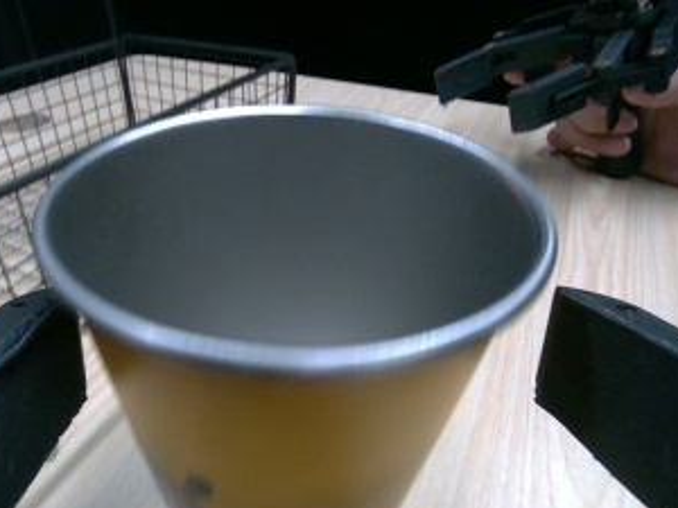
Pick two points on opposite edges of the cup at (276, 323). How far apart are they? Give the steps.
Physical size ≈ 5.0 cm
Endpoints: (89, 323), (505, 323)
Size in pixels = 505 - 89 = 416 px
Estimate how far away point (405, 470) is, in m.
0.084
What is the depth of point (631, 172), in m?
0.338
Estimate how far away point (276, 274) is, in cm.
13.5
